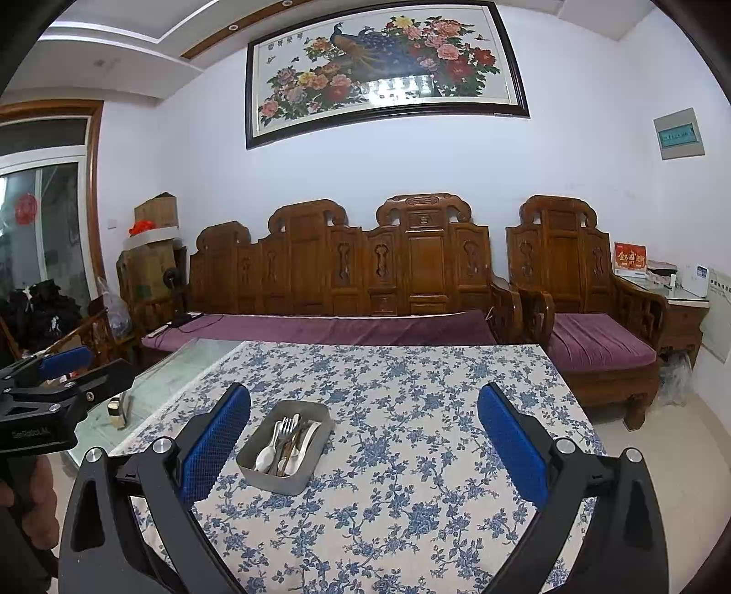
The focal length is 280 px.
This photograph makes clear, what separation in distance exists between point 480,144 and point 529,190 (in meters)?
0.372

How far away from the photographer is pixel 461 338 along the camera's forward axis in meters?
1.158

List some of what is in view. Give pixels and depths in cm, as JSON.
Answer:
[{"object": "tray", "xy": [274, 479], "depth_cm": 37.2}, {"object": "utensils", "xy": [282, 439], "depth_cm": 50.9}]

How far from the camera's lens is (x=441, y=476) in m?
0.403

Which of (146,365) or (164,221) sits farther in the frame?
(164,221)

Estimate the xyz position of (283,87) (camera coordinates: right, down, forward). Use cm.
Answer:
(-54.4, -148.6, 139.9)

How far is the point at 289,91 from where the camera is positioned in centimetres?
140.3

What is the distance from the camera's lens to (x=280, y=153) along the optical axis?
1.568m

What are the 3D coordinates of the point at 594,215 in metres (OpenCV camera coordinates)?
(1.343, -0.538, 1.161)

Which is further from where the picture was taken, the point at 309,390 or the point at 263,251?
the point at 263,251

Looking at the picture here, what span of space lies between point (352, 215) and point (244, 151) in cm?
94.5

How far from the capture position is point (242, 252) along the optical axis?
1.776 m

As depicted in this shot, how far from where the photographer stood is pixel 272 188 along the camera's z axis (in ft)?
5.417

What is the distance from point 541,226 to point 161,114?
10.688ft

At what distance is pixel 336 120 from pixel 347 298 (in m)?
1.092

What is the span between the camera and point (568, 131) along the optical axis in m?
1.080

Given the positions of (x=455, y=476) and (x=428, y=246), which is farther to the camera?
(x=428, y=246)

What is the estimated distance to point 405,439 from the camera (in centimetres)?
50.5
